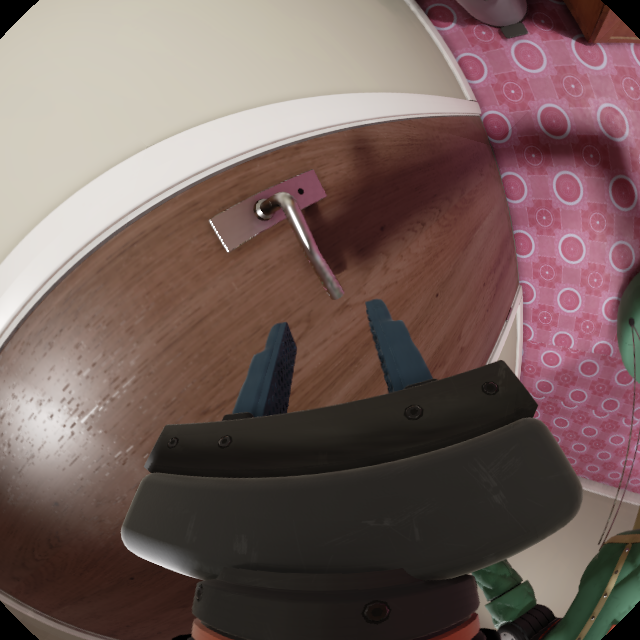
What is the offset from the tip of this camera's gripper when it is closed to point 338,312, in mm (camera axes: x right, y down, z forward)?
(19, -14, 193)

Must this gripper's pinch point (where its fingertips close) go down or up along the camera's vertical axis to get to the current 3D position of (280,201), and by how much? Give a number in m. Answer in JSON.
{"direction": "up", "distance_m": 0.112}

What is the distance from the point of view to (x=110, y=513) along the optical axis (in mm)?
182

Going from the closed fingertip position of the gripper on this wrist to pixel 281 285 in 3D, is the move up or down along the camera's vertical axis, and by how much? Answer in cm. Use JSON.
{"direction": "up", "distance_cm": 4.3}

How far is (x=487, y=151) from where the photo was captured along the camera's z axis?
0.657m

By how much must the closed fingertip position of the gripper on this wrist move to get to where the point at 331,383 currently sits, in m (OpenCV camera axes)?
(0.011, 0.087, 0.203)

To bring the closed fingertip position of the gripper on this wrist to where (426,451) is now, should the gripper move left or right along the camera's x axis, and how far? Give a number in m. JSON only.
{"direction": "right", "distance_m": 0.017}

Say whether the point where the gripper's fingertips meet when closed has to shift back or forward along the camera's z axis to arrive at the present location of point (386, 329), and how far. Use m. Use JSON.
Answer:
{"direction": "back", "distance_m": 0.041}

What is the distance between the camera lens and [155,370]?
0.726ft

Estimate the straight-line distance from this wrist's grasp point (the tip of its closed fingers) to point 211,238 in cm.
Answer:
16.9

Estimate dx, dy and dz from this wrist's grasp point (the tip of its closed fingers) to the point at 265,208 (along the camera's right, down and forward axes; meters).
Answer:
(-0.061, -0.117, 0.088)

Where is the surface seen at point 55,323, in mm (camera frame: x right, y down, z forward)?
(-255, 3, 153)

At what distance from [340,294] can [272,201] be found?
0.117m

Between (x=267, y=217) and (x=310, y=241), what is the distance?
0.067 meters

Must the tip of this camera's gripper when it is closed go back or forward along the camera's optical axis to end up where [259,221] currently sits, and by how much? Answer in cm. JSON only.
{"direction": "forward", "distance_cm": 10.7}

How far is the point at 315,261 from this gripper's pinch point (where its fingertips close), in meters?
0.106

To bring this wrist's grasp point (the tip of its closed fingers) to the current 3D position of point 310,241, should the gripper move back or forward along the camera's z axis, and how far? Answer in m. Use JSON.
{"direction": "forward", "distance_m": 0.079}

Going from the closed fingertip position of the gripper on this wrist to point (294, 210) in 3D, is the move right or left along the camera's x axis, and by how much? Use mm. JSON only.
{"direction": "left", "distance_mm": 29}

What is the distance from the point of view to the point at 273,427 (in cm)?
6.4
